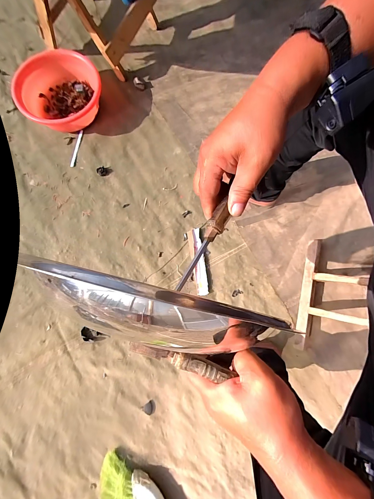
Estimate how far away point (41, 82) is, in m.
0.644
